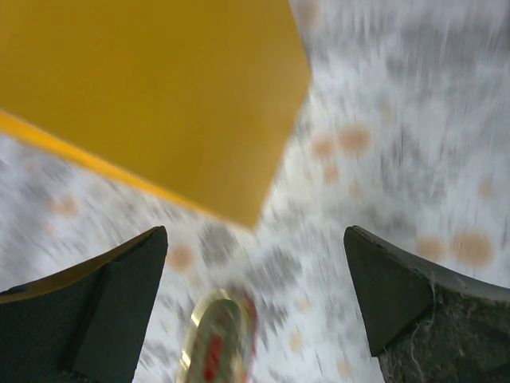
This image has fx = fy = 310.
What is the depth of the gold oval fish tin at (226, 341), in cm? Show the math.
Real size ≈ 8.0 cm
Edge pixels: (188, 333), (254, 348)
Size in the image = sqrt((254 - 188)^2 + (348 - 333)^2) = 68 px
Depth = focal length * real size / size in the image = 310 * 8.0 / 68 = 36.5 cm
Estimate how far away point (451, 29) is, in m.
0.402
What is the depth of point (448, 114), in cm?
37.4
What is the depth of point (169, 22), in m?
0.201
